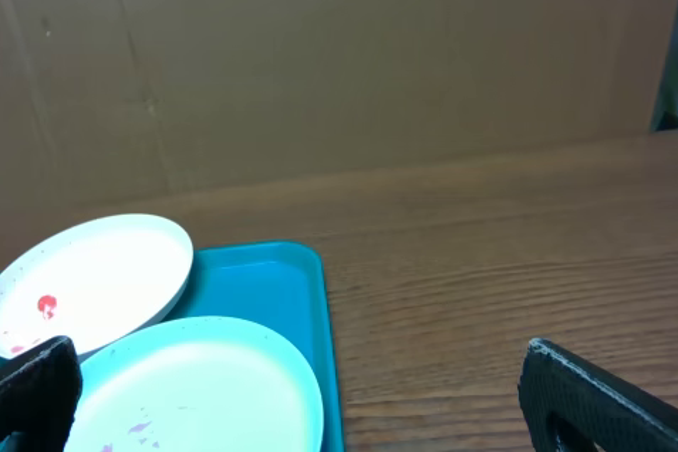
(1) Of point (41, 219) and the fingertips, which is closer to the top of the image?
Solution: Point (41, 219).
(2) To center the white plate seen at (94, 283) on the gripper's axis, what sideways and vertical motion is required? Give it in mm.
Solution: 195 mm left, then 188 mm down.
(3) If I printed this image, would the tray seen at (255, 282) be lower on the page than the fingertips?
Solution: No.
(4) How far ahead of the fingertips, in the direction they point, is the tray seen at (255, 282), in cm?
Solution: ~27.9 cm.
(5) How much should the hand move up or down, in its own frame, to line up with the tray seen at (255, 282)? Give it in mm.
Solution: 178 mm down.
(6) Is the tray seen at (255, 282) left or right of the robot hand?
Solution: Left.
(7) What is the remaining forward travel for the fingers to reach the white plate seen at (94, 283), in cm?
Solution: ~29.0 cm.
